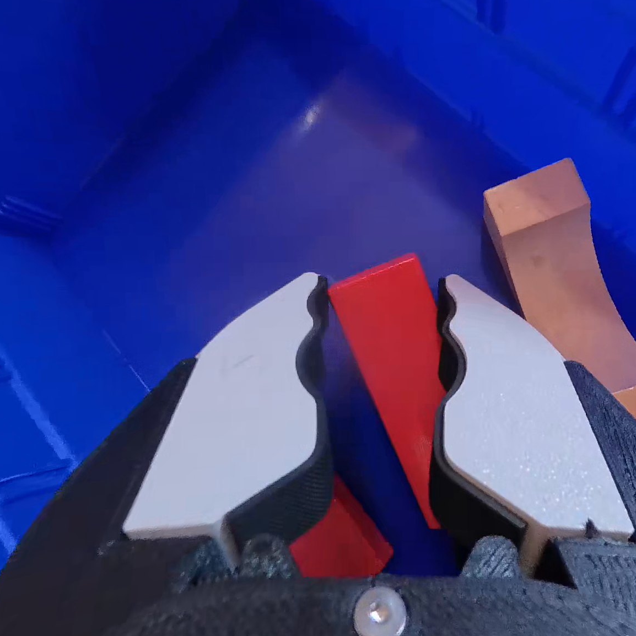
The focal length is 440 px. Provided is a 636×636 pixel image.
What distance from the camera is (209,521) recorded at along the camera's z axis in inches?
2.62

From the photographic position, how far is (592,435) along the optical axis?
7.1 cm

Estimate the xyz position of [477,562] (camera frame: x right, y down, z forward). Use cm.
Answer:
(2.1, 3.2, 5.6)

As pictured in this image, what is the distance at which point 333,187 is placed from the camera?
0.195m

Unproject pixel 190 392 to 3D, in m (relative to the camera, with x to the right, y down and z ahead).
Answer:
(-0.023, 0.014, 0.090)

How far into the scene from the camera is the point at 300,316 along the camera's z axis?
0.109 meters

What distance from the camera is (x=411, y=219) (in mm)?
181

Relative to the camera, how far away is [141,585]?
60 mm

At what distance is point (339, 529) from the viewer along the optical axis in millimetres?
161

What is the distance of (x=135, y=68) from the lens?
8.47 inches

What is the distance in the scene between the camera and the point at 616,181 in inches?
5.00

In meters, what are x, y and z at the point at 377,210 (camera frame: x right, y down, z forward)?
(0.027, -0.046, 0.187)
